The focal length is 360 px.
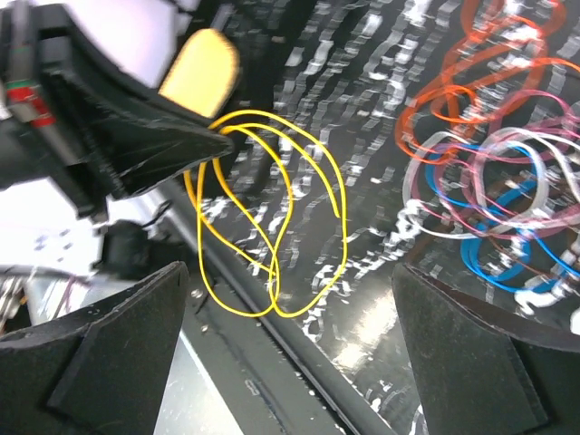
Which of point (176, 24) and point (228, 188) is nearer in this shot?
point (228, 188)

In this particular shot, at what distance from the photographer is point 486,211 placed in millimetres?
327

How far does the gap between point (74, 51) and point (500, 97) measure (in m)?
0.35

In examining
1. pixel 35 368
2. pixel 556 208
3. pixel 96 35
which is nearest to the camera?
pixel 35 368

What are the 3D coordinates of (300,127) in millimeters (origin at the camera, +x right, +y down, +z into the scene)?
(9, -131, 493)

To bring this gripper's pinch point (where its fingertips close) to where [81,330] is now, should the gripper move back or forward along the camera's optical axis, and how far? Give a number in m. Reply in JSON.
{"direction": "back", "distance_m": 0.072}

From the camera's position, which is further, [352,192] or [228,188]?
[228,188]

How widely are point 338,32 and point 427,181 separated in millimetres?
257

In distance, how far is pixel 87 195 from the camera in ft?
0.66

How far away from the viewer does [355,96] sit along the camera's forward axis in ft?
1.46

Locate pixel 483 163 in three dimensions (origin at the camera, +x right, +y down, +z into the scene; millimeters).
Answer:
(181, -55, 336)

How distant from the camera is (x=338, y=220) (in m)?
0.43

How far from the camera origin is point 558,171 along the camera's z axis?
29.7cm

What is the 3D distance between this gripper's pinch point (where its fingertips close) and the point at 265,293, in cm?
34.3

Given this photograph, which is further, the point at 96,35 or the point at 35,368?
the point at 96,35

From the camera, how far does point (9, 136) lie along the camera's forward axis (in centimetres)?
16.6

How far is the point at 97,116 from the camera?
0.17m

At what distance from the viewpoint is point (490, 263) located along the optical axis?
317 mm

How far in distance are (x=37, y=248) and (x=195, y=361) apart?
265 mm

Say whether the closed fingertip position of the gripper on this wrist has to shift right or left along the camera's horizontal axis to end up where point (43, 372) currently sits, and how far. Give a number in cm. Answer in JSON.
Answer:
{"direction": "left", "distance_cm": 4.3}

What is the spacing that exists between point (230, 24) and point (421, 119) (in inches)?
16.90

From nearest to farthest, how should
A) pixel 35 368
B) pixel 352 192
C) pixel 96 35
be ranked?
pixel 35 368, pixel 352 192, pixel 96 35

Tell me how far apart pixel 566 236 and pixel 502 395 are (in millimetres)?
282

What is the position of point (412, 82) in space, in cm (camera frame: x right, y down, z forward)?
(13.4, -15.6, 39.8)

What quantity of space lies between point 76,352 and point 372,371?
1.137 feet

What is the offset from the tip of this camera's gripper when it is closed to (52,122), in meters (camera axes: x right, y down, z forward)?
(-0.107, -0.064, 0.009)

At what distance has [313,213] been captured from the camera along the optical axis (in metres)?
0.45
